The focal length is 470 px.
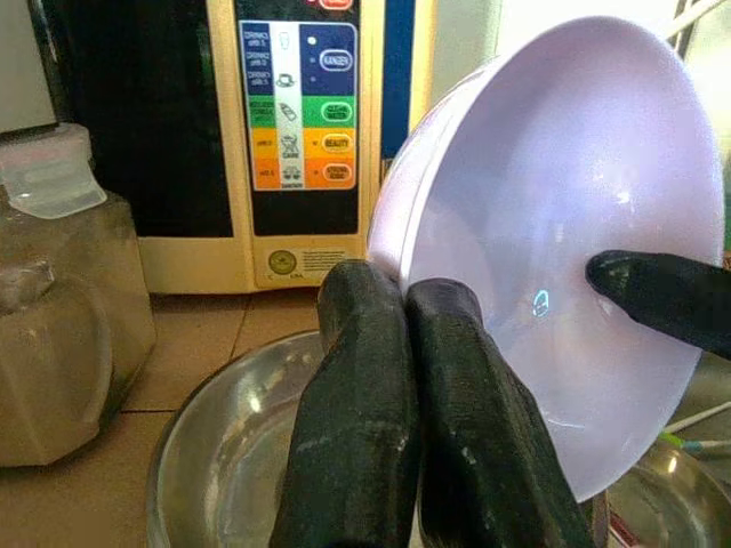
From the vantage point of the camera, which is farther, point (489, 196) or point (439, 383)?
point (489, 196)

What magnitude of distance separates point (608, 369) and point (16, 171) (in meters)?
0.25

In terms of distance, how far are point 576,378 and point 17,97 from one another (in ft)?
0.86

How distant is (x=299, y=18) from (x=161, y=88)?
0.295ft

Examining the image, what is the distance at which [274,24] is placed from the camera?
0.26 m

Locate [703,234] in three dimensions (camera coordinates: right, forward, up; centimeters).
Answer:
(13.0, 17.5, 1.7)

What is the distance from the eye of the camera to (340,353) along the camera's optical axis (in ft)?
0.23

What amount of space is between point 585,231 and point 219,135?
0.21 m

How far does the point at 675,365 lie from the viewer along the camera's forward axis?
18.2cm

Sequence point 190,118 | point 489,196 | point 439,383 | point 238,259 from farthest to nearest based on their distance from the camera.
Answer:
1. point 238,259
2. point 190,118
3. point 489,196
4. point 439,383

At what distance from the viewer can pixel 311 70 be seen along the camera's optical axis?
0.886 ft

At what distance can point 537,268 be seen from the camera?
19.4cm

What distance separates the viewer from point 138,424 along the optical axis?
0.24 metres

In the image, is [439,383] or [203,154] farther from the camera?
[203,154]

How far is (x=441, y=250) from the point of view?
159 millimetres

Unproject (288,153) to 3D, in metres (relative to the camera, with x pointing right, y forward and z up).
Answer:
(-0.049, 0.288, 0.078)

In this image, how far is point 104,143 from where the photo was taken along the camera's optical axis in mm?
276

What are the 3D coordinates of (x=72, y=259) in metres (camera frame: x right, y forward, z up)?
(-0.124, 0.192, 0.008)

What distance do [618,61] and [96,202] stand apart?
20.9cm

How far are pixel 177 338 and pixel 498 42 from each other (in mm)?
384

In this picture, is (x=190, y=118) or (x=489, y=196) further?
(x=190, y=118)

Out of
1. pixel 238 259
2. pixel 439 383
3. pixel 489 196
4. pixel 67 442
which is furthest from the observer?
pixel 238 259

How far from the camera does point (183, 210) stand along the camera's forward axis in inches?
11.65
